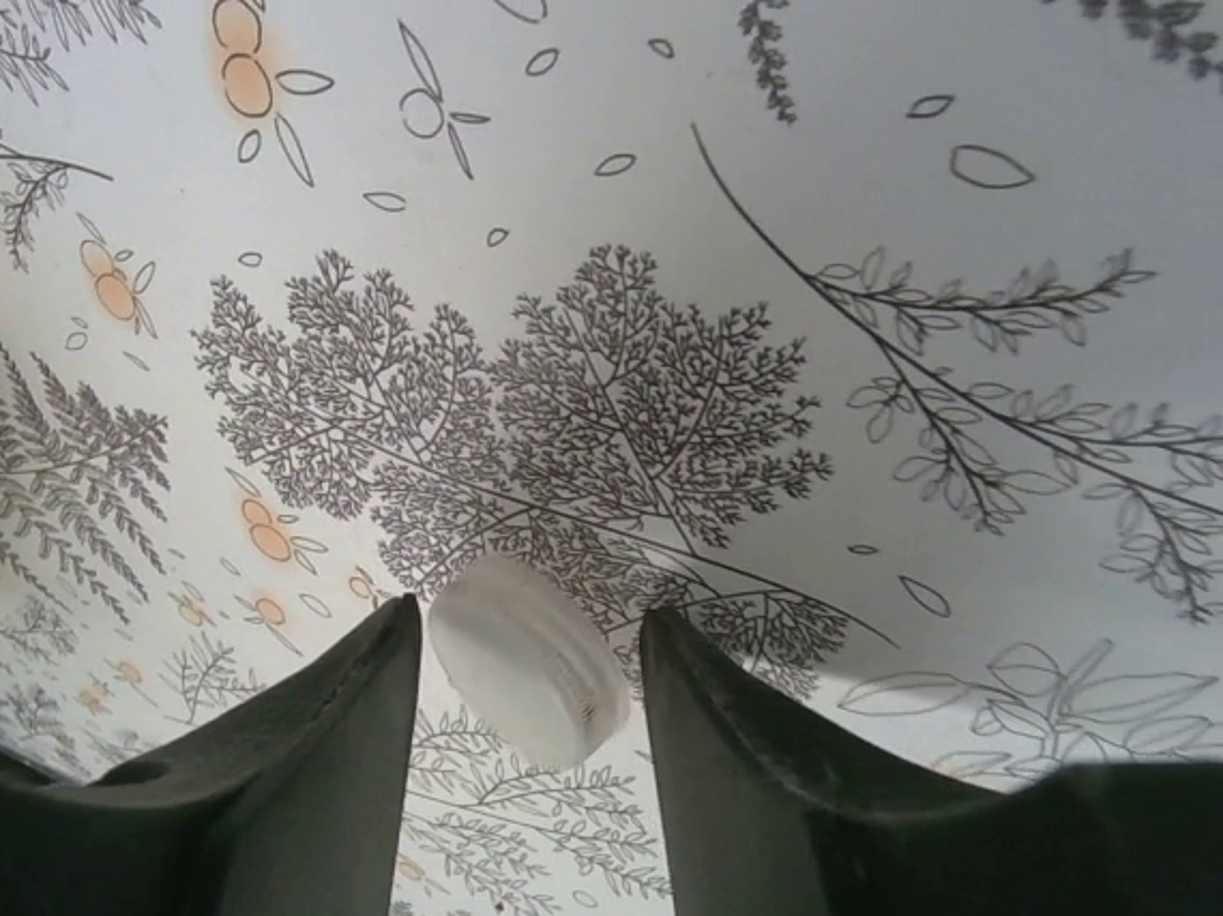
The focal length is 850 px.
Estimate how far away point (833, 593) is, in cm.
13.0
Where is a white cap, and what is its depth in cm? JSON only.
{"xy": [528, 666], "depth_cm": 14.8}
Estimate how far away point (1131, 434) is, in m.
0.099
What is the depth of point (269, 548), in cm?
19.2
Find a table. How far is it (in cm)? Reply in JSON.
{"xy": [880, 322], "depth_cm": 10.5}
